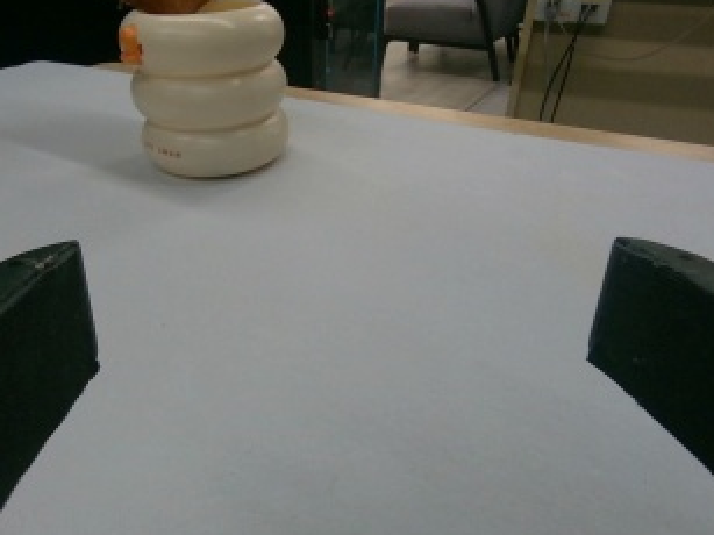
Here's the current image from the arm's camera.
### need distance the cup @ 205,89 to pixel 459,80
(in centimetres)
around 329.6 centimetres

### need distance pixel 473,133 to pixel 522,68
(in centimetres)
around 121.2 centimetres

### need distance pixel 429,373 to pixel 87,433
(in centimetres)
around 12.3 centimetres

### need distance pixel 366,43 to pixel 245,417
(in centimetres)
around 203.6 centimetres

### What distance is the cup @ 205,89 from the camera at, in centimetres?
around 29.5 centimetres

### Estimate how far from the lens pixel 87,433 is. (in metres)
around 0.164 metres

